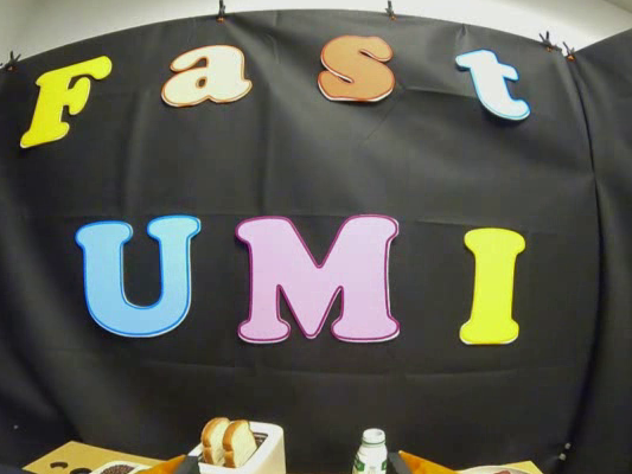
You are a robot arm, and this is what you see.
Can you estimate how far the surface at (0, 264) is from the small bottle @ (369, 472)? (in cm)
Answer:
My estimate is 98.3 centimetres.
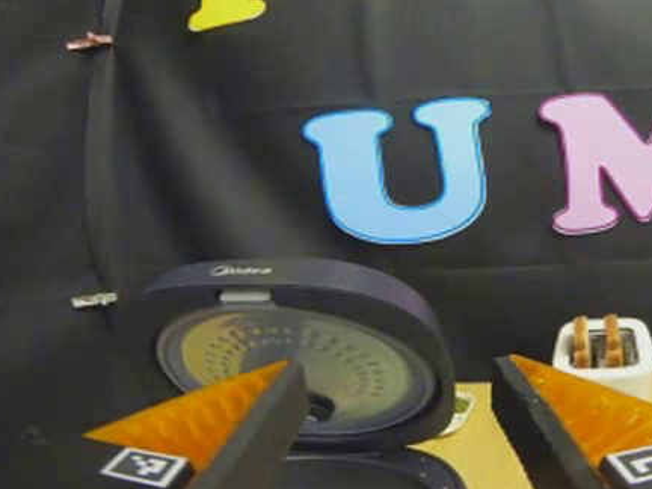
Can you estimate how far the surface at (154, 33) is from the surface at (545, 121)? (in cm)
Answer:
My estimate is 87.7 centimetres.
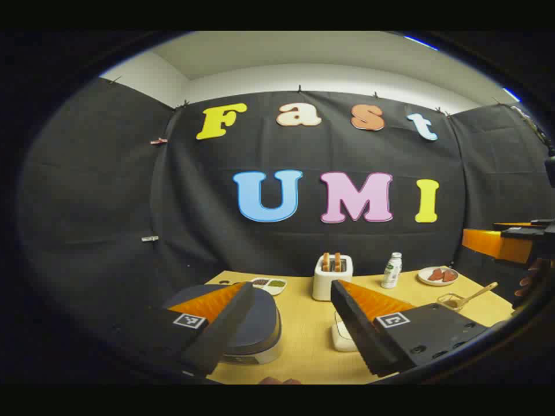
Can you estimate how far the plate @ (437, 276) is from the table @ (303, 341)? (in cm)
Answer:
My estimate is 61.1 centimetres.
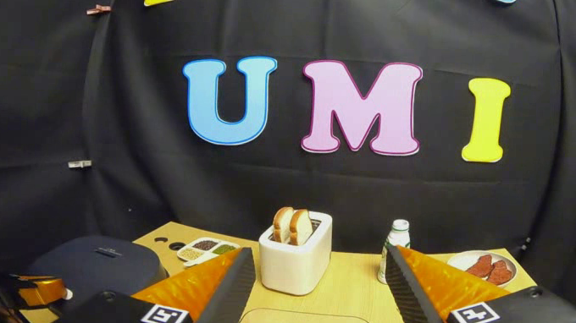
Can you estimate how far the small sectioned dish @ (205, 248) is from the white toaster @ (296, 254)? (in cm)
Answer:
My estimate is 33.1 centimetres.
